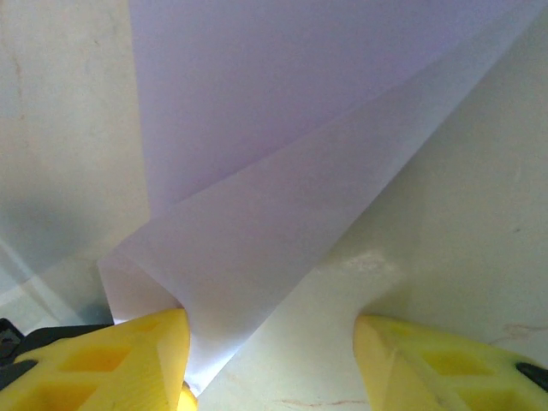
Prompt: Need to know if pixel x=92, y=191 is further from the camera than pixel x=385, y=122.
Response: yes

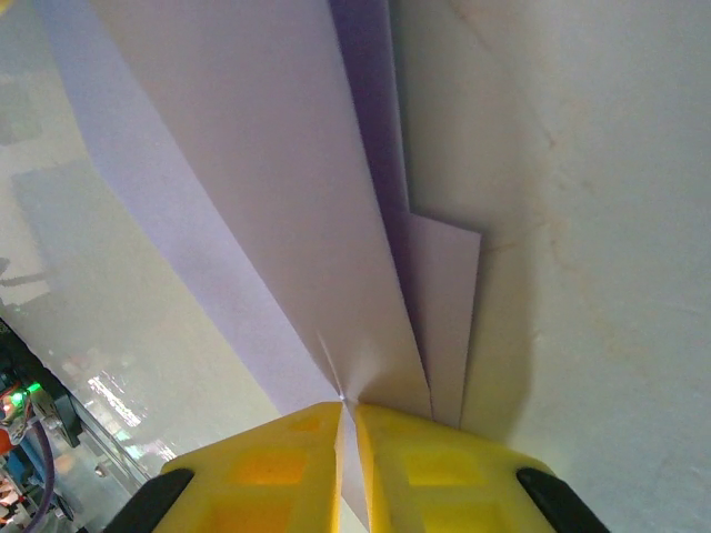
Prompt: Need to know if pixel x=131, y=410 is further from the camera than pixel x=398, y=219.
Response: yes

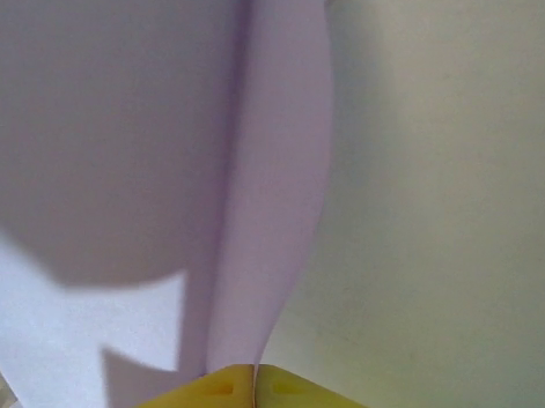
Prompt: Need to know if pixel x=380, y=46 is further from the camera than pixel x=64, y=354.
Response: no

